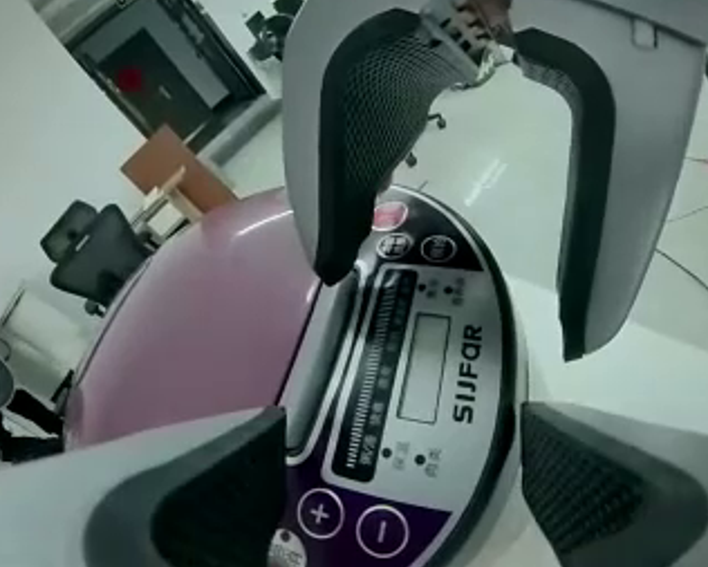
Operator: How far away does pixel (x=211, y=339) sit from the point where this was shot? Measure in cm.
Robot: 11.9 centimetres or so.
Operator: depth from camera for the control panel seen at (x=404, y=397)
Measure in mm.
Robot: 113 millimetres from the camera.
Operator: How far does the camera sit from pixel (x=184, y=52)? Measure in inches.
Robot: Depth: 160.0 inches.
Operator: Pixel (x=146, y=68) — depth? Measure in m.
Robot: 3.847 metres or so.
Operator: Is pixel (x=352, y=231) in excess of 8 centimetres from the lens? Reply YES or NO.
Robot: YES.
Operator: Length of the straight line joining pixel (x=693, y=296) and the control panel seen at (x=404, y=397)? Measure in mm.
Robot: approx 1242 millimetres
